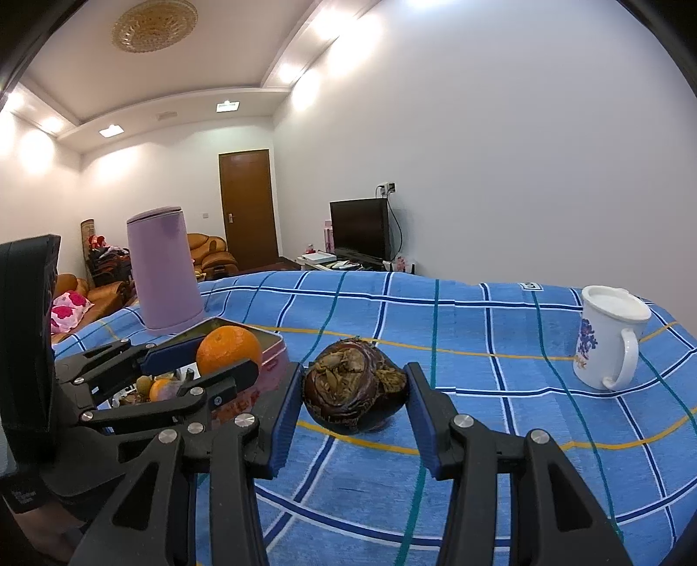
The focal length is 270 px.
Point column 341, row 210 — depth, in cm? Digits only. 217.0
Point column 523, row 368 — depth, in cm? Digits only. 25.9
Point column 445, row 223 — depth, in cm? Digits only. 147.9
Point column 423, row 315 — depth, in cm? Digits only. 36.7
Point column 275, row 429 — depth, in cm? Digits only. 7.5
